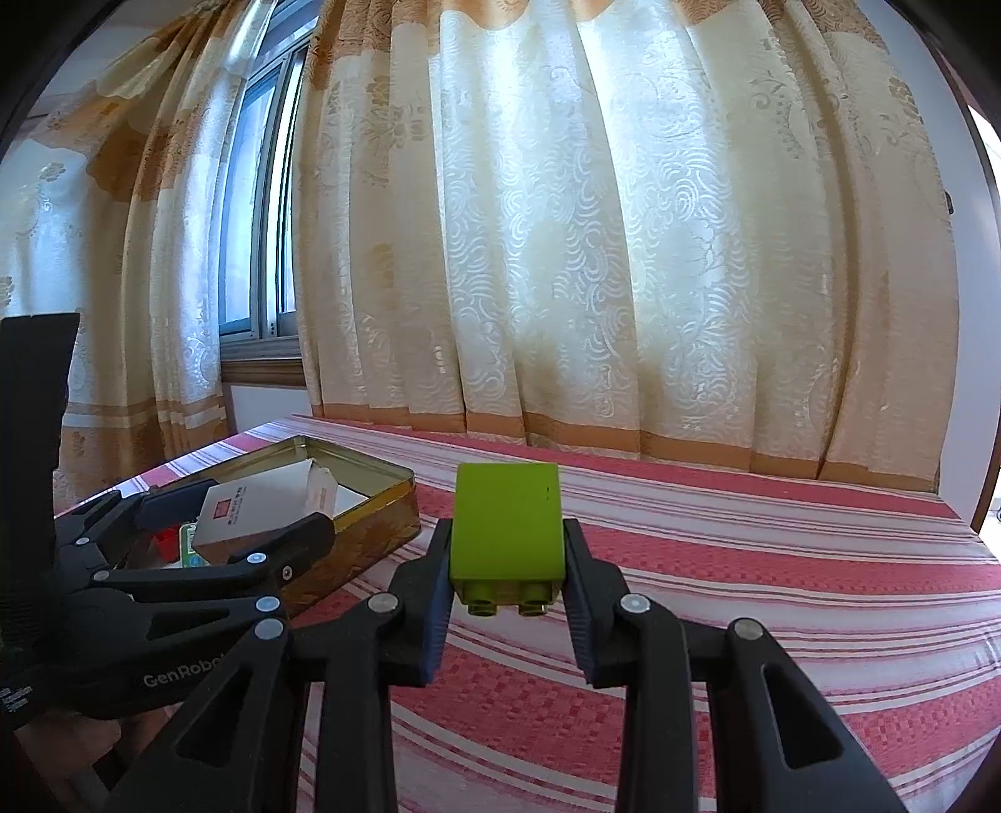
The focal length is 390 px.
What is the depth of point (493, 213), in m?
0.449
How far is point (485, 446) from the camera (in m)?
0.524
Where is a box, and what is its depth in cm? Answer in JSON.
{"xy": [244, 509], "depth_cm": 14.7}
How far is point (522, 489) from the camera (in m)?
0.112
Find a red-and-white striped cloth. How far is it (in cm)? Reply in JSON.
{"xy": [797, 543], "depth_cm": 27.0}
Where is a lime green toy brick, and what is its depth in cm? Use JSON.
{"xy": [508, 554], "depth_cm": 10.0}
